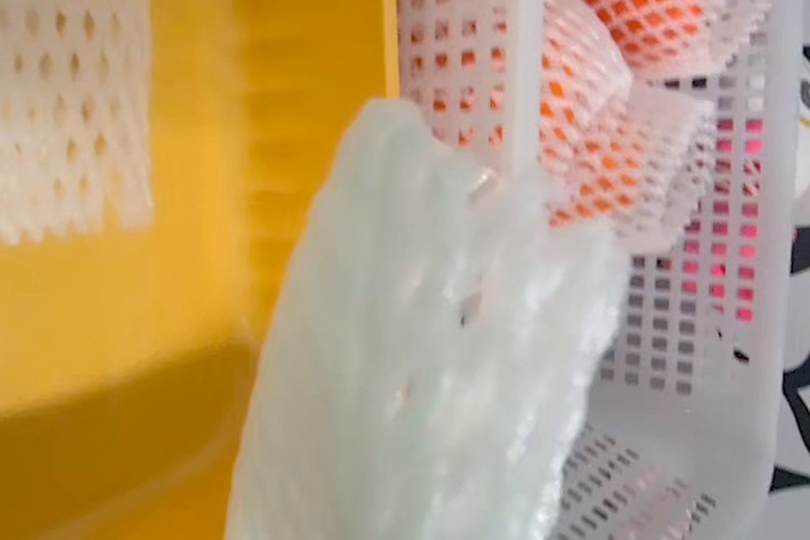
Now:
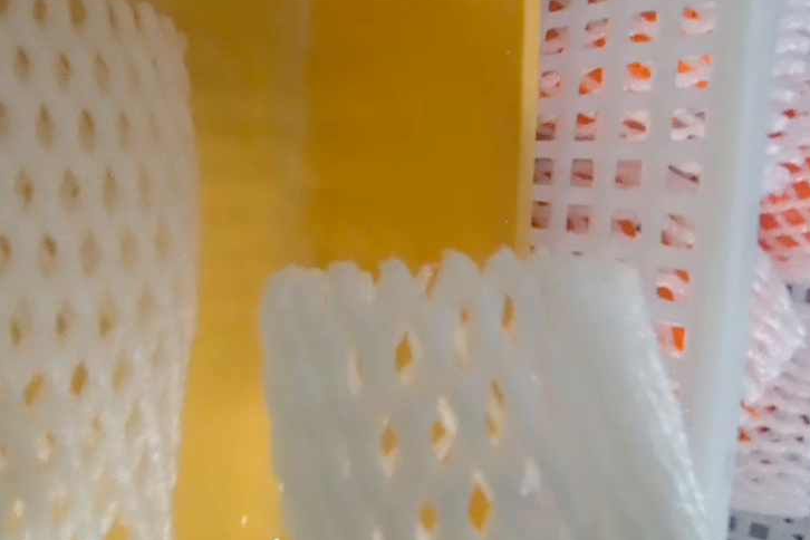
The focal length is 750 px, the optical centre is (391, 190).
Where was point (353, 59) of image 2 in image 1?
out of view
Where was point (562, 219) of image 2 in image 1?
out of view
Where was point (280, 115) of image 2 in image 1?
out of view
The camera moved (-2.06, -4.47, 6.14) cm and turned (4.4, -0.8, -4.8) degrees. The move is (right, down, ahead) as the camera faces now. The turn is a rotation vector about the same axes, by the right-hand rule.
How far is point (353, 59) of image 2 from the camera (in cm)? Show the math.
In image 1: out of view, so can't triangulate
Depth by eye ≈ 17.0 cm
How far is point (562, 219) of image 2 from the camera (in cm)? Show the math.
In image 1: out of view, so can't triangulate
Depth by eye ≈ 17.0 cm
